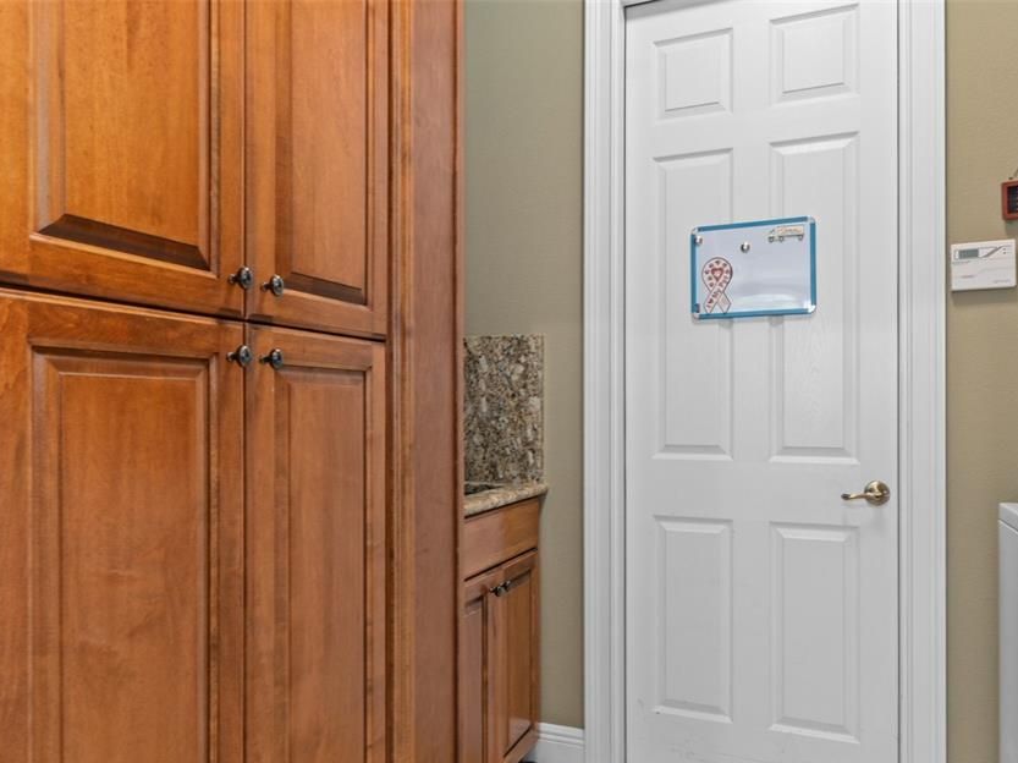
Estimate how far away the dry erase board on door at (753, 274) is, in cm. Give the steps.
Opposite edges: (689, 268), (816, 268)
True span: about 36.9 cm
Span in the image = 816 - 689 = 127 px
Focal length: about 720 px
Depth = focal length * true span / span in the image = 720 * 36.9 / 127 = 209.2 cm
